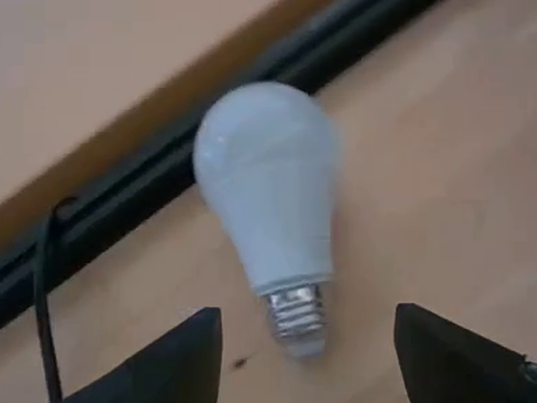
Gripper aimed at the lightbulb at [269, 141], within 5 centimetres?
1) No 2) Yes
2

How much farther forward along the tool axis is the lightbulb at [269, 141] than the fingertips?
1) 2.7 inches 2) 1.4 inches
1

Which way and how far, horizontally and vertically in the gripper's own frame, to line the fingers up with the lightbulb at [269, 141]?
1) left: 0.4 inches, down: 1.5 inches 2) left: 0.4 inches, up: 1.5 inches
2

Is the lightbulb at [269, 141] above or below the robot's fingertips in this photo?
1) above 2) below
1

